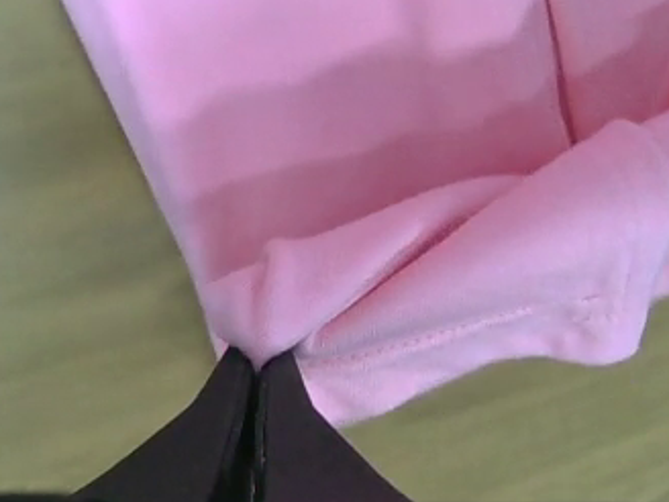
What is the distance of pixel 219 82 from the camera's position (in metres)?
0.175

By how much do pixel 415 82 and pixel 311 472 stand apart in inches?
4.85

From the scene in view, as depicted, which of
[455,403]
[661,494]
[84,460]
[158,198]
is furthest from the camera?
[661,494]

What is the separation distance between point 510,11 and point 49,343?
139mm

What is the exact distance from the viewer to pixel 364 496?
7.9 centimetres

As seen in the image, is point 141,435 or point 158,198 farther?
point 141,435

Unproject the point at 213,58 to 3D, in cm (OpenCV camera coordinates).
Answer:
(-2.6, -4.2, 17.2)

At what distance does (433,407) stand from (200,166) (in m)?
0.114

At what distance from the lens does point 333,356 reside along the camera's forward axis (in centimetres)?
14.8

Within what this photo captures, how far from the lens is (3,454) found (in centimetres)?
21.1

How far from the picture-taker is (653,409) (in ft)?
0.934

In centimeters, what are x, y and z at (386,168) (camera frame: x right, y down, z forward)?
(1.2, -2.0, 19.6)

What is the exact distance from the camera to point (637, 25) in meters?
0.199

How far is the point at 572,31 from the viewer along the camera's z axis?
0.640 ft

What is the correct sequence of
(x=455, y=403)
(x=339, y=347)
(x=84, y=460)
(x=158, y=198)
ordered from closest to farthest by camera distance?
(x=339, y=347)
(x=158, y=198)
(x=84, y=460)
(x=455, y=403)

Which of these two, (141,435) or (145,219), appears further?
(141,435)

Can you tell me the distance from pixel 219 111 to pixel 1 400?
9.6 cm

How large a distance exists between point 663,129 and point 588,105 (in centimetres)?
3.8

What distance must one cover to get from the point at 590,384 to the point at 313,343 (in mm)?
155

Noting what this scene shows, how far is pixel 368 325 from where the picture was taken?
0.147 meters

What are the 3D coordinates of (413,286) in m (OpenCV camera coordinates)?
(0.014, 0.007, 0.148)

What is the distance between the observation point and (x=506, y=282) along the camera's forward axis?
15.2 cm

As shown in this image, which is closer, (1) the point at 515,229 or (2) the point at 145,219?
(1) the point at 515,229
